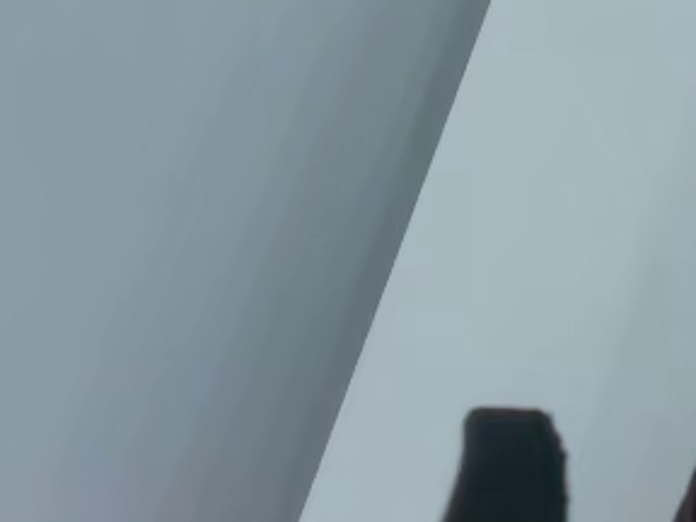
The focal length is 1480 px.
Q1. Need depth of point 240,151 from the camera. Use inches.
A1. I'd say 27.8 inches.

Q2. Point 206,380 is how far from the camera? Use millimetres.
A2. That's 716 millimetres.

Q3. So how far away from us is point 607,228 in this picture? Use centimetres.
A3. Roughly 63.8 centimetres.

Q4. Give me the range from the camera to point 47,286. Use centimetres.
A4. I'd estimate 65.1 centimetres.

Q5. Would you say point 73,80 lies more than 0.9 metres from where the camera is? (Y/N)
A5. N

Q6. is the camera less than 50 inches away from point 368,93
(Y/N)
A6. Y

